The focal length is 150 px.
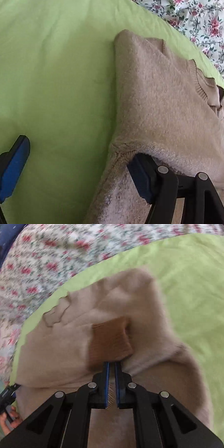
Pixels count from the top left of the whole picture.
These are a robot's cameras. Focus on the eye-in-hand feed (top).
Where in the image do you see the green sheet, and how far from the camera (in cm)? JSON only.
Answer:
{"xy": [4, 71], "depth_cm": 11.0}

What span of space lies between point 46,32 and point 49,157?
140 millimetres

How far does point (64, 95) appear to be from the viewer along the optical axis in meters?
0.13

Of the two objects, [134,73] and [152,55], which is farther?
[152,55]

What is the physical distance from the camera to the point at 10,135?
0.308 feet

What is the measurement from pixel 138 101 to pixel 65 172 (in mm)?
82

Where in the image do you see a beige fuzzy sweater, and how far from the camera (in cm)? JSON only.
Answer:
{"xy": [160, 105], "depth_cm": 14.4}

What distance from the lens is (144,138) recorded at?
0.356 ft

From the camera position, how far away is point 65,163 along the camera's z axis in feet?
0.35

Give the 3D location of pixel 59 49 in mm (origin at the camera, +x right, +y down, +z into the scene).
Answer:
(-55, -69, 148)

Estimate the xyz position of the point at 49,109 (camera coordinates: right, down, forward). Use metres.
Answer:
(-0.052, -0.002, 0.119)

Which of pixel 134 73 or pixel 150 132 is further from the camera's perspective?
pixel 134 73

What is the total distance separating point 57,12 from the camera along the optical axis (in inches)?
6.70

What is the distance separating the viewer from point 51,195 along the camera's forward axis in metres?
0.09

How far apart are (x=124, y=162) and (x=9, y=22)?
0.20 m

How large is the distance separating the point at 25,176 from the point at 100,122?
0.08 metres

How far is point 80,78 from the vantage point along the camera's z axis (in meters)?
0.15

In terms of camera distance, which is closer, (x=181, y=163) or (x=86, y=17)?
(x=181, y=163)

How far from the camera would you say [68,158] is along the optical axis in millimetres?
111
